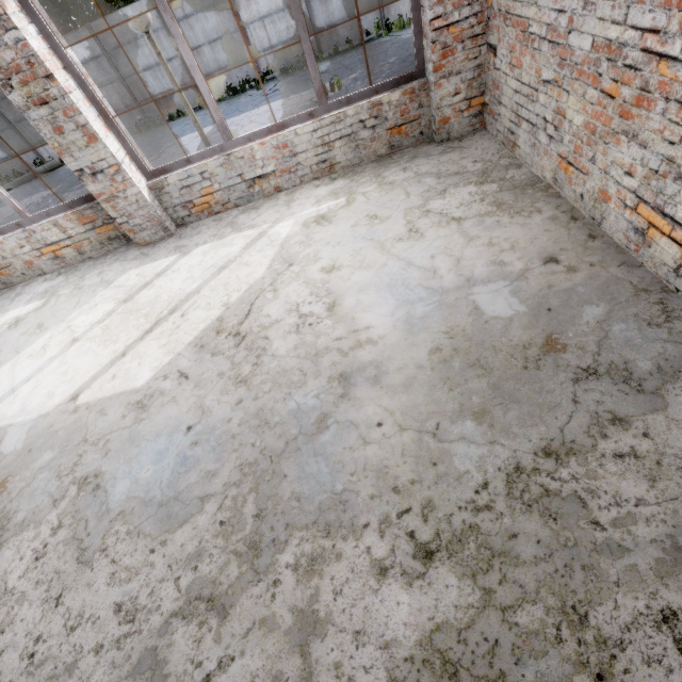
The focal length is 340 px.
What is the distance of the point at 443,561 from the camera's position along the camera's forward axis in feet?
5.67

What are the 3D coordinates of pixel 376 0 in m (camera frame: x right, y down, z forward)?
(1.48, -14.15, 14.17)

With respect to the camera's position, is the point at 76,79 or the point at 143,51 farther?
the point at 143,51

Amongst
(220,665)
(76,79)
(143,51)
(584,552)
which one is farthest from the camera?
(143,51)

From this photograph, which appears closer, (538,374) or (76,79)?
(538,374)

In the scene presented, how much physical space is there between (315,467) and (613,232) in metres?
2.89

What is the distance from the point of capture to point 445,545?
5.80ft

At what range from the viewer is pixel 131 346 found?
361 cm

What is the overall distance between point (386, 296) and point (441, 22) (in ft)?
10.2

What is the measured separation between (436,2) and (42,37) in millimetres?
4093

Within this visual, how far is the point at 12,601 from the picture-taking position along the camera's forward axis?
2229 mm

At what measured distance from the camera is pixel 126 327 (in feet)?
12.7

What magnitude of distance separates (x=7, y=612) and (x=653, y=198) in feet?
16.4

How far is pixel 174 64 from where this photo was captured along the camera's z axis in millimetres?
14906

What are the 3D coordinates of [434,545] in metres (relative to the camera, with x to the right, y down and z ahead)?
(0.49, 1.07, 1.78)

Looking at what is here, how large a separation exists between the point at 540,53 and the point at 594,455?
3.31m

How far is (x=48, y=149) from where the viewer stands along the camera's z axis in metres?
16.7

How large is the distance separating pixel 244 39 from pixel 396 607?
19.8 meters

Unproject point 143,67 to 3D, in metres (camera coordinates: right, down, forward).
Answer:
(-8.62, -11.92, 14.87)

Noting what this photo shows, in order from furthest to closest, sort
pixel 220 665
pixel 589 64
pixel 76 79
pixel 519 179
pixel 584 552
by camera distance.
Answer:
1. pixel 76 79
2. pixel 519 179
3. pixel 589 64
4. pixel 220 665
5. pixel 584 552

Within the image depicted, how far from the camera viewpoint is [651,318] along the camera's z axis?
222 centimetres

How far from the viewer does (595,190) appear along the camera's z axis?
9.04 feet

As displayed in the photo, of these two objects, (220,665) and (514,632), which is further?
(220,665)
